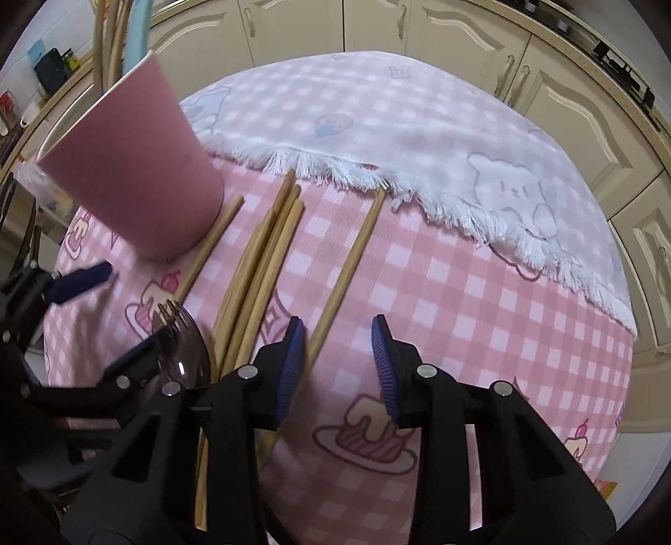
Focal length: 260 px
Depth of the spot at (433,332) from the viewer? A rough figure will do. about 12 centimeters
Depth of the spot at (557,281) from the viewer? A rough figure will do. about 13 centimeters
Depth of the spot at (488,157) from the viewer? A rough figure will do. about 16 centimeters
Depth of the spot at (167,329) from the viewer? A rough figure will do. about 11 centimeters
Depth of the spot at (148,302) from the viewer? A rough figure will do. about 13 centimeters
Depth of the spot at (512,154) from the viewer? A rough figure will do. about 17 centimeters
